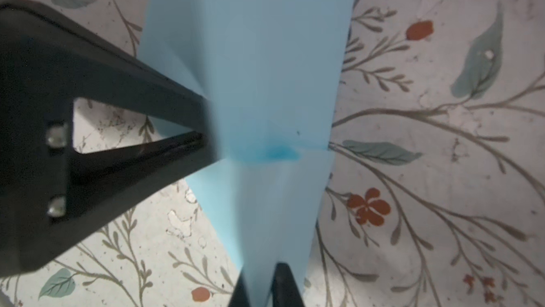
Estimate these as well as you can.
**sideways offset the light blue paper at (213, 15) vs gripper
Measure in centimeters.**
2.3 centimetres left

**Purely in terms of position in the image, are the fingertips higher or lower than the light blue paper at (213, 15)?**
lower

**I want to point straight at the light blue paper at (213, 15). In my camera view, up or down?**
up

